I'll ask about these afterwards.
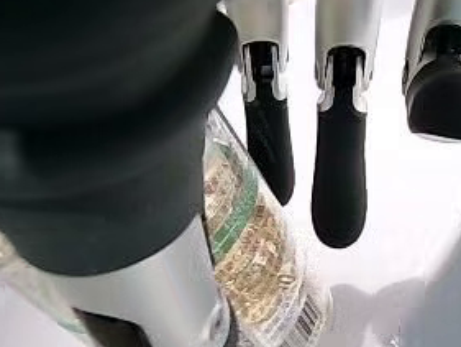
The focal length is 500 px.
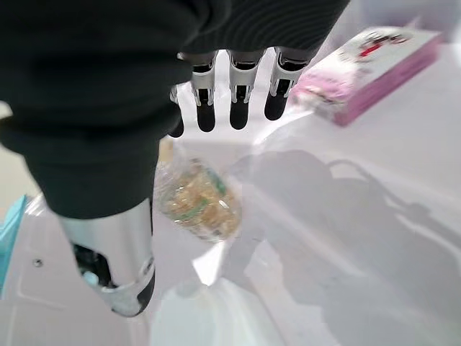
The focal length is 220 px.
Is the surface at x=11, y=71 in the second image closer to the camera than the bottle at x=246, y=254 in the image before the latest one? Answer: yep
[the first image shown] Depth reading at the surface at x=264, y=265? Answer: 0.112 m
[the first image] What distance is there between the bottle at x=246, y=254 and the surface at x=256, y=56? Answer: 0.054 m
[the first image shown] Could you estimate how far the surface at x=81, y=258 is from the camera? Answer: 0.067 m
